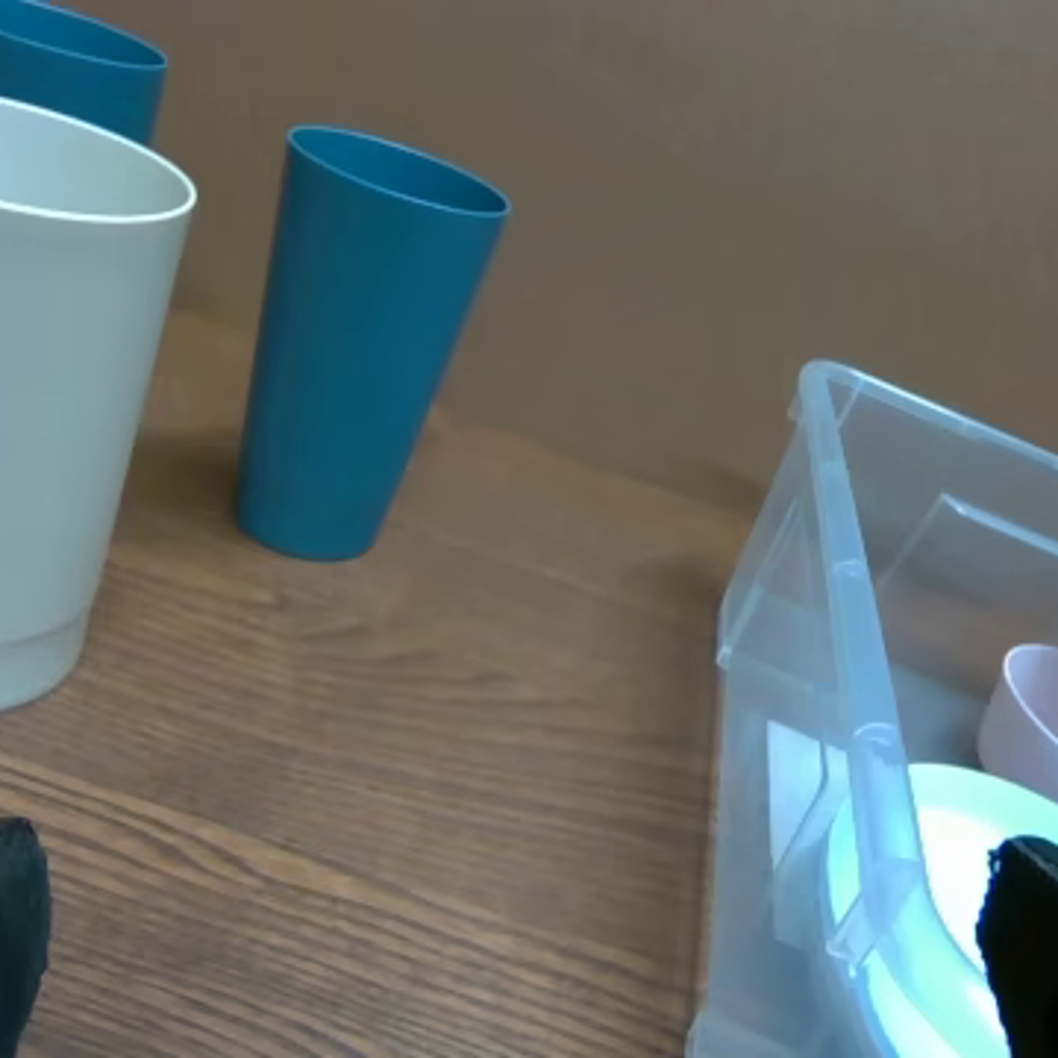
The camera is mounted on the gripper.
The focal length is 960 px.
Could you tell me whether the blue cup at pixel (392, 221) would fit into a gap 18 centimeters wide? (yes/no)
yes
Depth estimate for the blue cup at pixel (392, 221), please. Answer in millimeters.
approx. 337 millimeters
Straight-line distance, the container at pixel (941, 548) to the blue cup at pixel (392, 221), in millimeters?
approx. 326 millimeters
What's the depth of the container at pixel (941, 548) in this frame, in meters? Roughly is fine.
approx. 0.49 meters
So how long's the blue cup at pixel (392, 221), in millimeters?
approx. 180 millimeters
